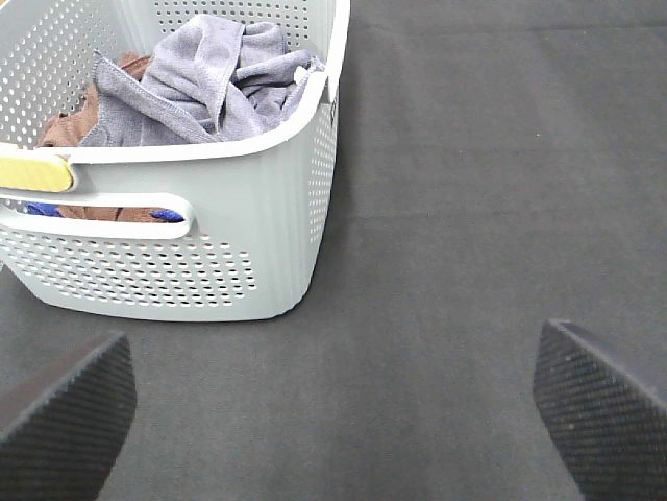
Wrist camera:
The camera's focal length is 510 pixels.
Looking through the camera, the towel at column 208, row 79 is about 463 mm away.
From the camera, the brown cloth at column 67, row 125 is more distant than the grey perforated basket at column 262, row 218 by 150 mm.
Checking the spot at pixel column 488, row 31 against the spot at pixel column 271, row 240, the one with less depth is the spot at pixel column 271, row 240.
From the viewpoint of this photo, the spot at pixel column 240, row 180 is 270 mm away.
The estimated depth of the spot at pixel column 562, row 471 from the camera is 337 mm.
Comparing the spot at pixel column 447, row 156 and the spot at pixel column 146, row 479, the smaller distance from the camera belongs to the spot at pixel column 146, row 479.
